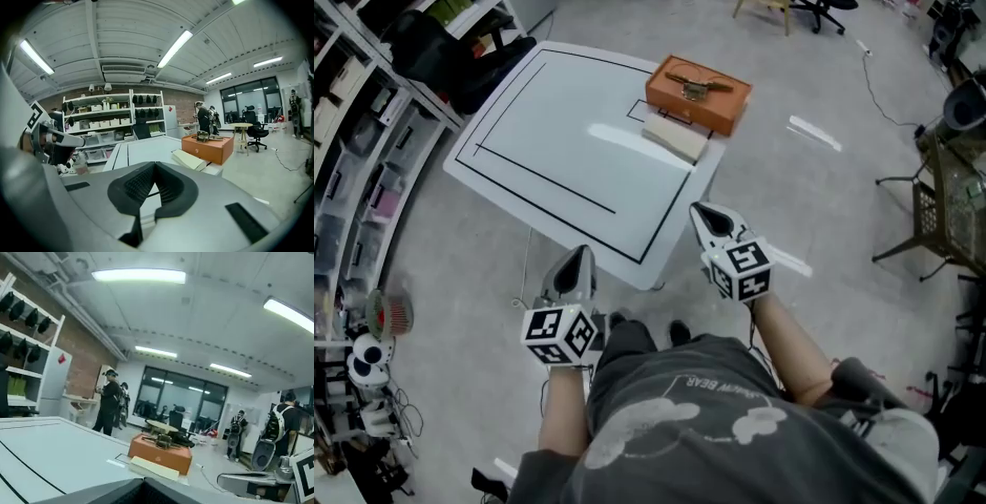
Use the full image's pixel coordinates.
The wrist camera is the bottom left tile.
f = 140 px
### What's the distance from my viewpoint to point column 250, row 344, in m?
That's 2.985 meters.

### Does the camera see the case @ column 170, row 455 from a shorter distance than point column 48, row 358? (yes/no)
yes

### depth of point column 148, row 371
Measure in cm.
That's 507.6 centimeters.

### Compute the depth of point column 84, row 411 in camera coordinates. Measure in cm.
Looks like 275.2 centimeters.

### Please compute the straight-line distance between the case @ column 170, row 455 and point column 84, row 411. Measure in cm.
Somewhere around 286.3 centimeters.

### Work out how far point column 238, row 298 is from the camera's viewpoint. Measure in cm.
Around 180.5 centimeters.

